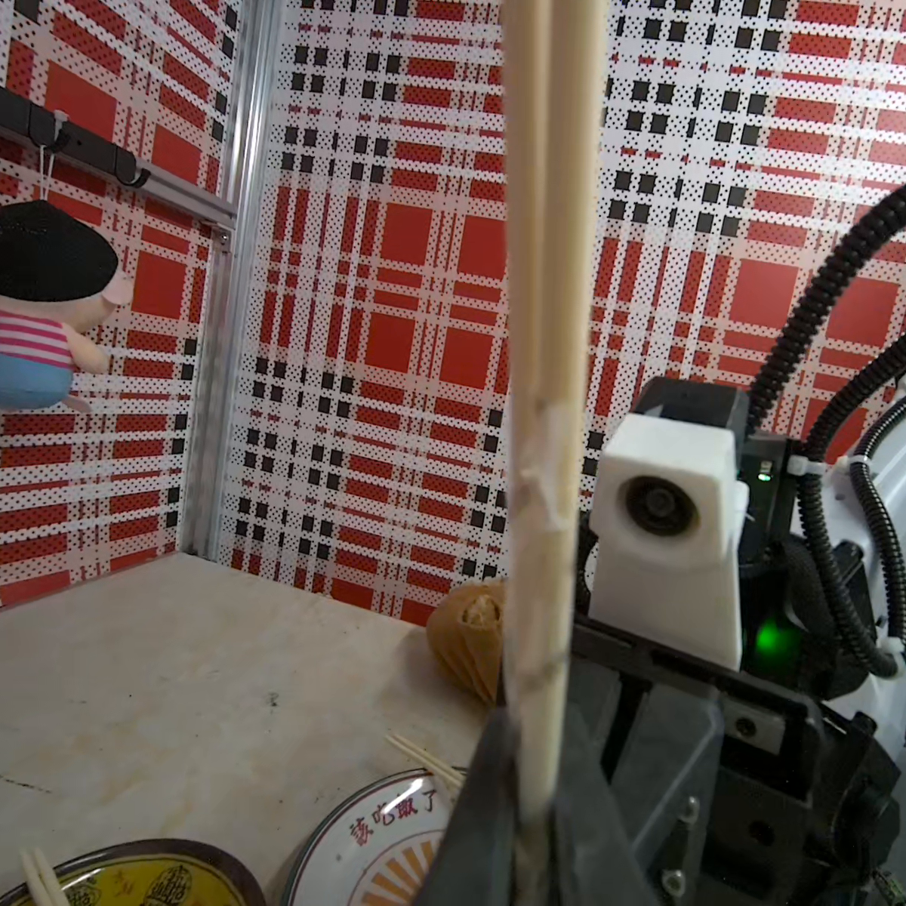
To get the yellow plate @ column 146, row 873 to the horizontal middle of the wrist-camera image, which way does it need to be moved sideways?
right
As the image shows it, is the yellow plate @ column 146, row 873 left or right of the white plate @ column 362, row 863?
left
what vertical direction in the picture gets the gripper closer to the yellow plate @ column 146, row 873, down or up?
down
